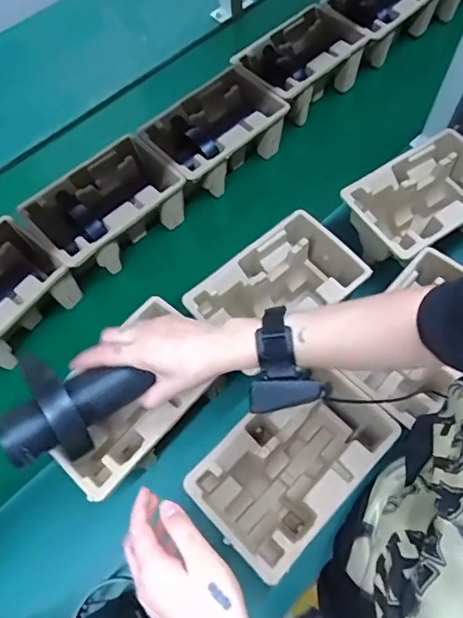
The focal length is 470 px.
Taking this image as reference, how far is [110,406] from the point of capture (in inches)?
19.12

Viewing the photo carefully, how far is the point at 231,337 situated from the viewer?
1.502 feet

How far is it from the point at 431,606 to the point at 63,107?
127.8 centimetres

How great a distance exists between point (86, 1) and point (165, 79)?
0.234 metres

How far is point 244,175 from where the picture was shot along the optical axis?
854 mm

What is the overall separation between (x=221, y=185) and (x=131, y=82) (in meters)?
0.555

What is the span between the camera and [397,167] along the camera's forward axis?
70.1cm

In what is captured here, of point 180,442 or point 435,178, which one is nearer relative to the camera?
point 180,442

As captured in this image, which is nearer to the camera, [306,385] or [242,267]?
[306,385]

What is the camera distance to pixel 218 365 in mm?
462

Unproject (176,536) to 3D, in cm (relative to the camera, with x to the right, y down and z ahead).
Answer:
(-4.4, 18.1, 38.1)

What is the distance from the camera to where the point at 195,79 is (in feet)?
3.733

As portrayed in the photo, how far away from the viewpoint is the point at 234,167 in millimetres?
861

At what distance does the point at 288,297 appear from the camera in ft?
2.393

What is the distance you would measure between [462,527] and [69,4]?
1.245 metres

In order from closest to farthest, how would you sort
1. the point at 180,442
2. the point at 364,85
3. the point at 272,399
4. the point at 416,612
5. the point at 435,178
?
the point at 416,612
the point at 272,399
the point at 180,442
the point at 435,178
the point at 364,85

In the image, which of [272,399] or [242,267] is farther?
[242,267]

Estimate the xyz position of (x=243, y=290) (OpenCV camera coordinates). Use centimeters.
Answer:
(1.7, -2.6, 67.4)

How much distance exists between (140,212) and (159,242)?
125 mm

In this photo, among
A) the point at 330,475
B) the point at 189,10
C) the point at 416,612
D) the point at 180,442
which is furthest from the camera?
the point at 189,10

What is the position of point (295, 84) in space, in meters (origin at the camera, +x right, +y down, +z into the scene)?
(0.107, -0.375, 0.779)

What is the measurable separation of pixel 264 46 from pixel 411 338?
25.65 inches

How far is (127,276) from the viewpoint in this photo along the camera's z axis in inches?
31.36
